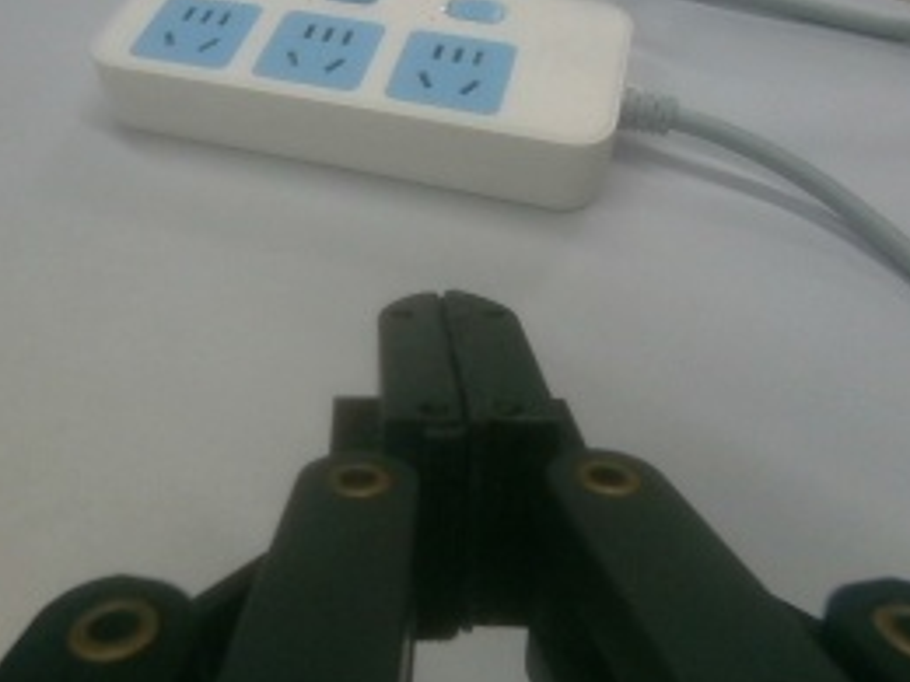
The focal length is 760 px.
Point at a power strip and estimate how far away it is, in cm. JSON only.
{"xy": [418, 78], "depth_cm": 22.8}
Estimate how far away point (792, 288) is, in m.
0.216
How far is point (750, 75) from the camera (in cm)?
27.0
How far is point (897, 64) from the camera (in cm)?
27.1
